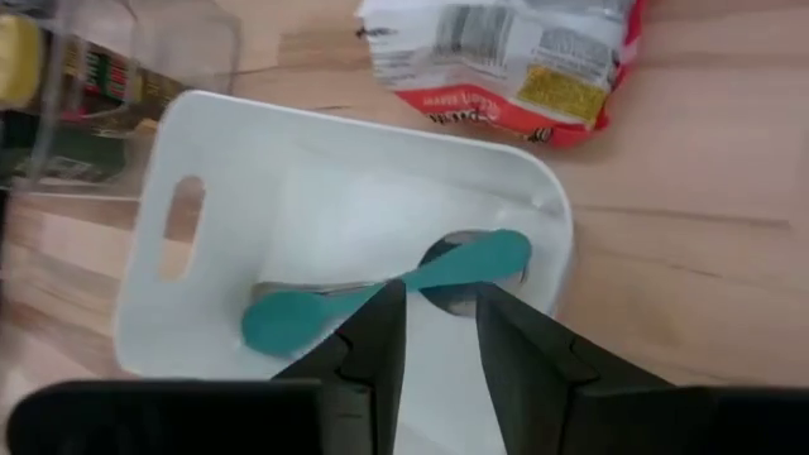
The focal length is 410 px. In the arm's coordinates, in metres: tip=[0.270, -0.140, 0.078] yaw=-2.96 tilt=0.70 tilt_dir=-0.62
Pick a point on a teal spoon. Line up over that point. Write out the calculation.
Teal spoon: pixel (460, 264)
Where the gripper would land: (530, 291)
Offset right in the image ≈ -0.022 m
Offset up in the image ≈ 0.011 m
Image right, in the arm's axes = (cos(yaw), sin(yaw)) = (cos(-2.96), sin(-2.96)) = (-0.984, -0.181)
Image up, in the arm's axes = (-sin(yaw), cos(yaw)) = (0.181, -0.984)
Move = offset right * image right + offset up * image up = -0.022 * (-0.984, -0.181) + 0.011 * (0.181, -0.984) = (0.024, -0.007) m
New position = tip + move = (0.270, -0.140) + (0.024, -0.007) = (0.294, -0.147) m
Length of the move = sqrt(0.024^2 + (-0.007)^2) = 0.025 m
Already lined up (within 0.02 m)? 0.025 >= 0.02, so no
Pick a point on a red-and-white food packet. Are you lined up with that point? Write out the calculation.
Red-and-white food packet: pixel (507, 57)
Where the gripper would land: (530, 291)
Offset right in the image ≈ 0.006 m (as if seen from straight overhead; perspective puts the point's pixel left of the landing spot)
Offset up in the image ≈ 0.088 m
Image right, in the arm's axes = (cos(yaw), sin(yaw)) = (cos(-2.96), sin(-2.96)) = (-0.984, -0.181)
Image up, in the arm's axes = (-sin(yaw), cos(yaw)) = (0.181, -0.984)
Move = offset right * image right + offset up * image up = 0.006 * (-0.984, -0.181) + 0.088 * (0.181, -0.984) = (0.010, -0.088) m
New position = tip + move = (0.270, -0.140) + (0.010, -0.088) = (0.280, -0.228) m
Length of the move = sqrt(0.010^2 + (-0.088)^2) = 0.089 m
Lined up (within 0.02 m)? 0.089 >= 0.02, so no
